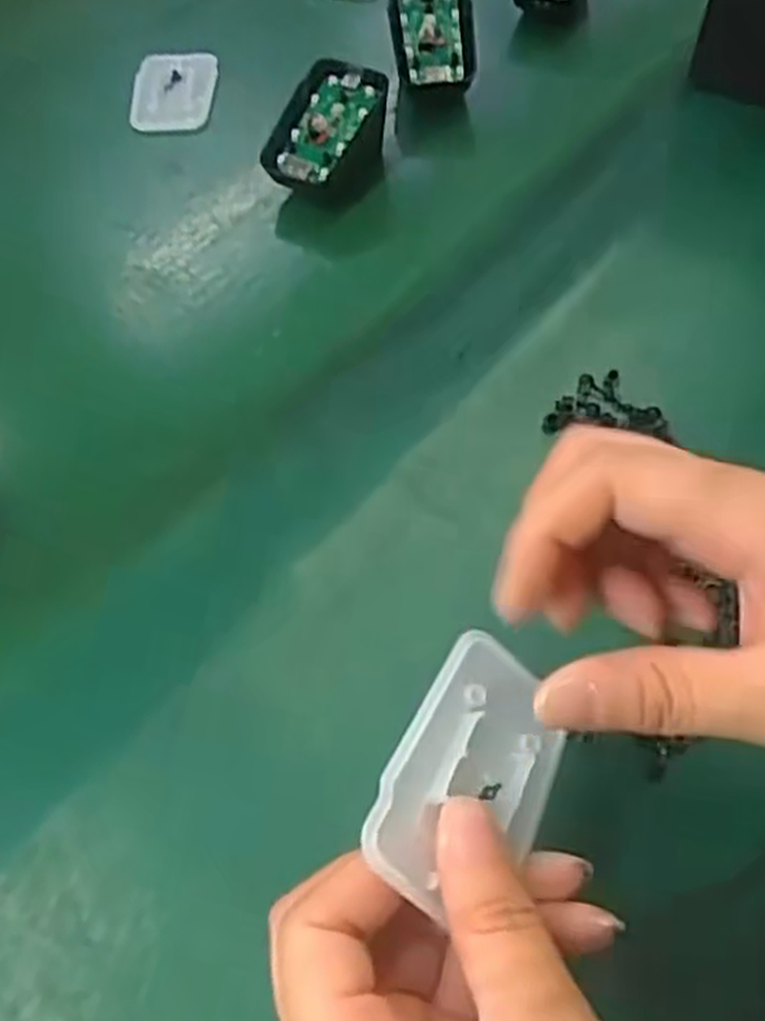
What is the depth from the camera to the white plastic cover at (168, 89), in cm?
51.2
